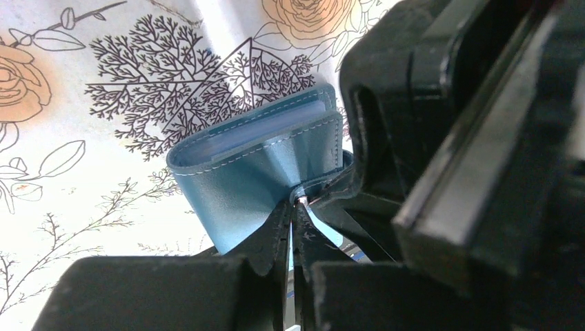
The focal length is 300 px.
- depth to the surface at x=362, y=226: 112 mm
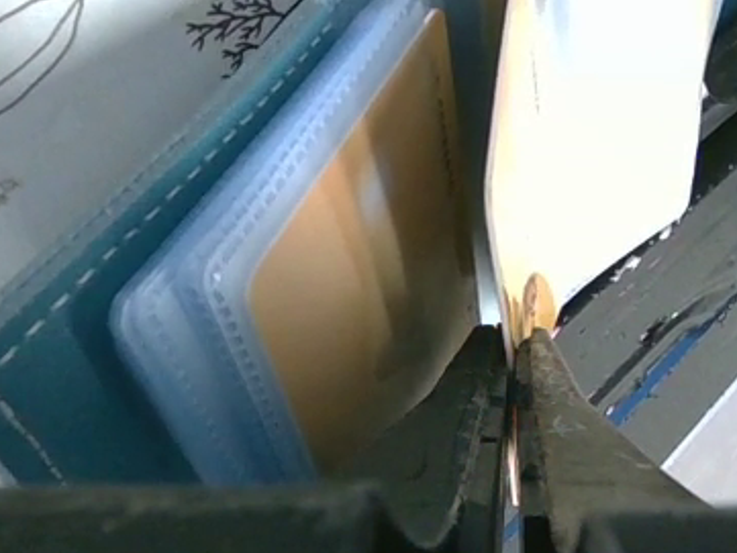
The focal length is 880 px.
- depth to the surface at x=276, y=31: 117 mm
